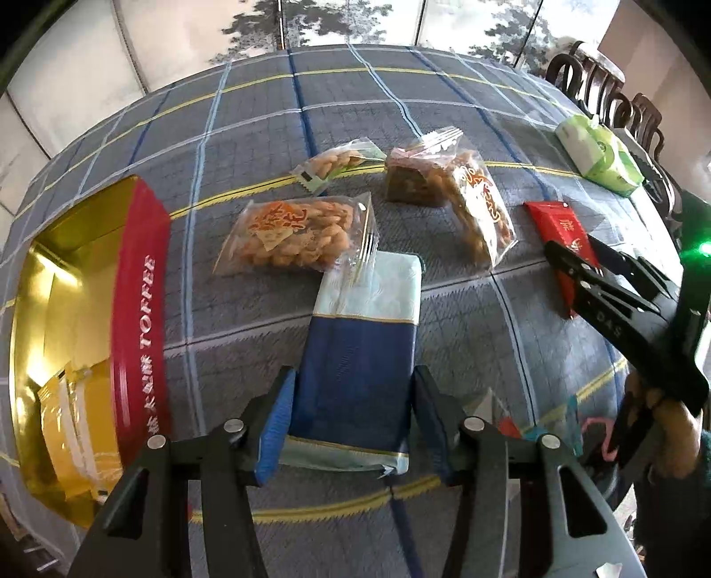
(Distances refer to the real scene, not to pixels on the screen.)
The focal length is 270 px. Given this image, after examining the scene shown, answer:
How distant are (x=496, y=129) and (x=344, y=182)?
0.21 m

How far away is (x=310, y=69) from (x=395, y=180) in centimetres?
26.6

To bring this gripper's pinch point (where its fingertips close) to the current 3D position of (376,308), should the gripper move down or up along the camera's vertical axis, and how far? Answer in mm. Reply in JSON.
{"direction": "up", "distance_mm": 32}

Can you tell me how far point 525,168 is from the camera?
218 mm

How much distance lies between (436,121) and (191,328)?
11.37 inches

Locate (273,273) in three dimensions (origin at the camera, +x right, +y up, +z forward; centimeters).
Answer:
(-5.0, 1.8, 16.3)

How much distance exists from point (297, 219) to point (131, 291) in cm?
10.6

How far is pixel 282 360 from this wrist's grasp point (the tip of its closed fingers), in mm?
43

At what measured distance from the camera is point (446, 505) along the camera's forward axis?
0.390ft

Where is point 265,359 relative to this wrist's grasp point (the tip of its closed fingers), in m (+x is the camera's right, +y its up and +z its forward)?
(-0.050, 0.003, 0.015)

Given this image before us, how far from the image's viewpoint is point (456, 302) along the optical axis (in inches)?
6.43

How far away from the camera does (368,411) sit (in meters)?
0.10

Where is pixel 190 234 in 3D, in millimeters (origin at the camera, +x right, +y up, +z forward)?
(-120, 50, 171)

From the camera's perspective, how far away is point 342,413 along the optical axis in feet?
0.33

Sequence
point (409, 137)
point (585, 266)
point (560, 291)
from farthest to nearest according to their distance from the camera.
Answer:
point (409, 137)
point (560, 291)
point (585, 266)

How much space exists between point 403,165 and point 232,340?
151 millimetres

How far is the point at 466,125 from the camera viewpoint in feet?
0.77

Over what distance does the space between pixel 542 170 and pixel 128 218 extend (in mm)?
369

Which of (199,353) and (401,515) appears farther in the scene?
(199,353)

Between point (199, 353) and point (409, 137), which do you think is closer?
point (199, 353)

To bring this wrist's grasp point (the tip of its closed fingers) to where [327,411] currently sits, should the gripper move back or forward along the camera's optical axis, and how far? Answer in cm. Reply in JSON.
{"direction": "back", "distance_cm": 3.0}

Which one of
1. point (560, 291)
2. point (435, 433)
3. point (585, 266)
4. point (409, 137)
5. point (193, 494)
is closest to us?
point (435, 433)

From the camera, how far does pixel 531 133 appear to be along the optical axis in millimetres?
250

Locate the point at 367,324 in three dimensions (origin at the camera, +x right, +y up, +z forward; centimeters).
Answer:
(0.6, -1.0, 12.0)

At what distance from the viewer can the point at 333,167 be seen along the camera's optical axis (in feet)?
0.60

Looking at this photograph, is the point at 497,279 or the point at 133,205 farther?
the point at 497,279

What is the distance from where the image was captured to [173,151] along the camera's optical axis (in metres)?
0.20
